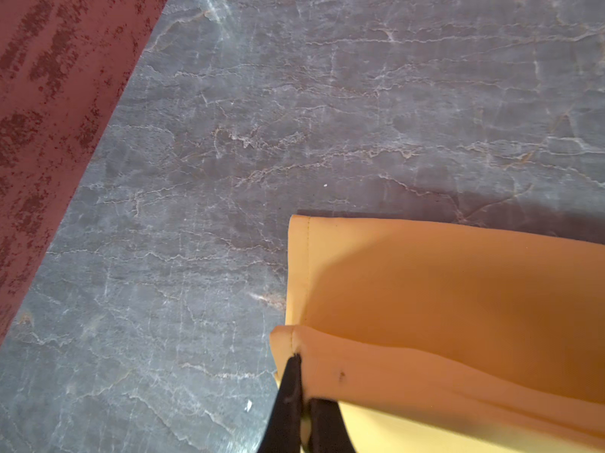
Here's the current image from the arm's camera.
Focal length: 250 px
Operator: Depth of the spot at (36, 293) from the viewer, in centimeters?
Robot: 23.5 centimetres
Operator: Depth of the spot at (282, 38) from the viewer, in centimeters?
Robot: 22.6 centimetres
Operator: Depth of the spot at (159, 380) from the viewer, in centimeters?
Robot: 19.0 centimetres
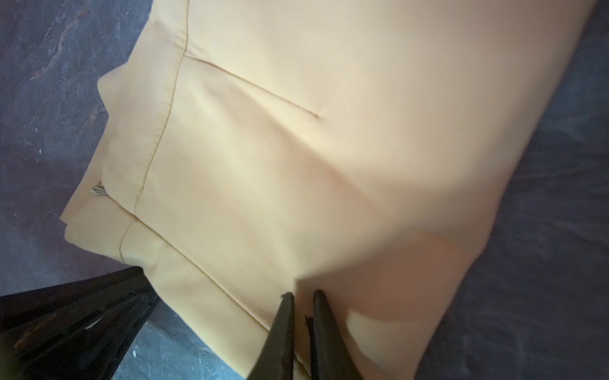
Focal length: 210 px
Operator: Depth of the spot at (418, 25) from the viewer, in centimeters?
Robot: 7.7 centimetres
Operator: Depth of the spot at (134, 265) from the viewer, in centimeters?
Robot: 13.3 centimetres
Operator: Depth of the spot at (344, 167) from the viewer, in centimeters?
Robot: 8.8 centimetres
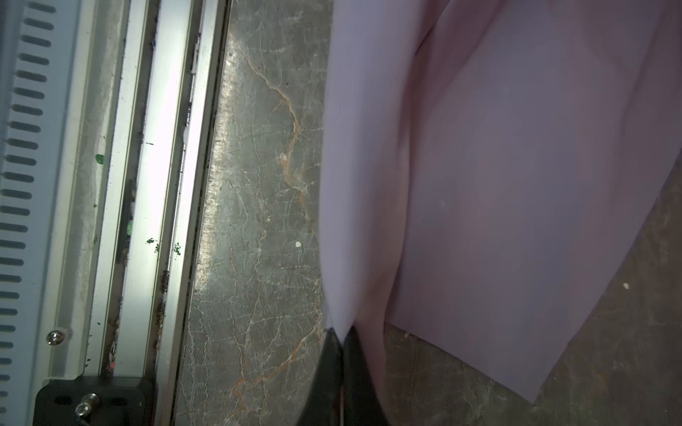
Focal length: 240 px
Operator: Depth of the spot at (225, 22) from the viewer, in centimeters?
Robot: 18.4 centimetres
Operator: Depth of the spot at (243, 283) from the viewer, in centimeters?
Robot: 19.3 centimetres
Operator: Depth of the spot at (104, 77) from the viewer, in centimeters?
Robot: 17.3 centimetres
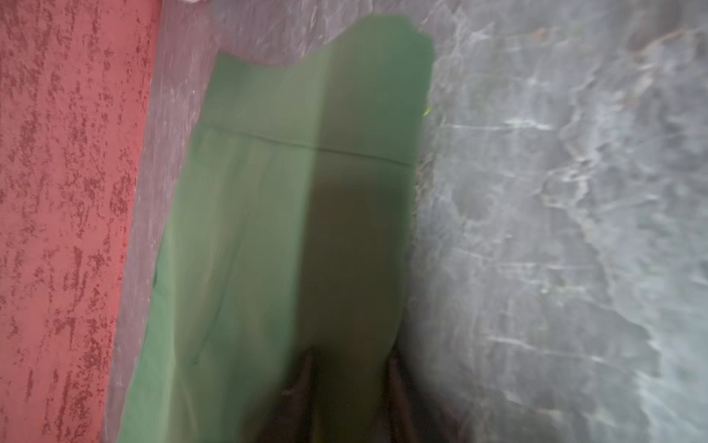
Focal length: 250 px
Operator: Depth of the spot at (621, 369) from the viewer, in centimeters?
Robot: 6.4 centimetres
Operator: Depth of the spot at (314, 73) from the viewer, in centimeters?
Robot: 13.2 centimetres
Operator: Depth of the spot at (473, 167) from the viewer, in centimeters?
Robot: 8.7 centimetres
